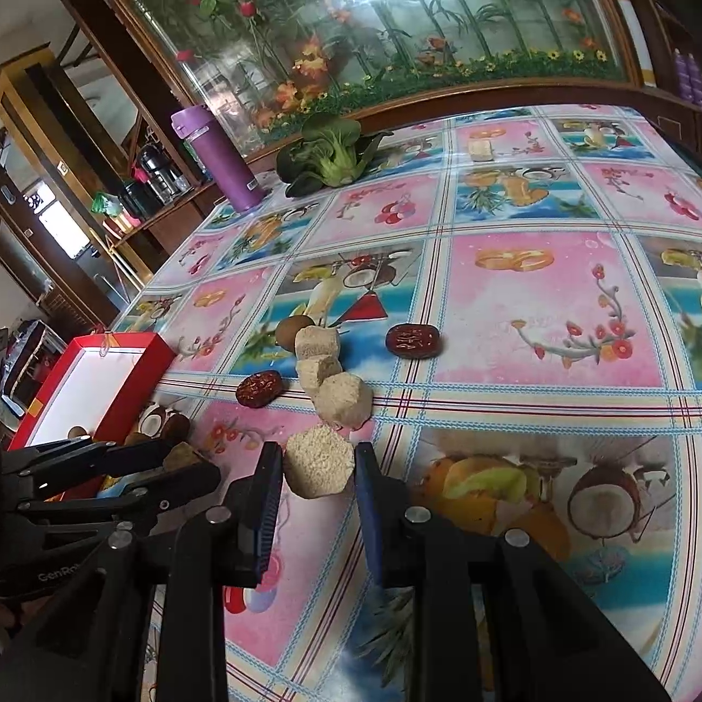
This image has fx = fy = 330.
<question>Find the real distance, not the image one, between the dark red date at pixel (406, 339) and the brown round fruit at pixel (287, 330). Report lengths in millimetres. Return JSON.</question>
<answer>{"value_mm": 76}</answer>
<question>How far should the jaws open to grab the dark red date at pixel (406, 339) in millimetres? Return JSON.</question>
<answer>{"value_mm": 17}</answer>
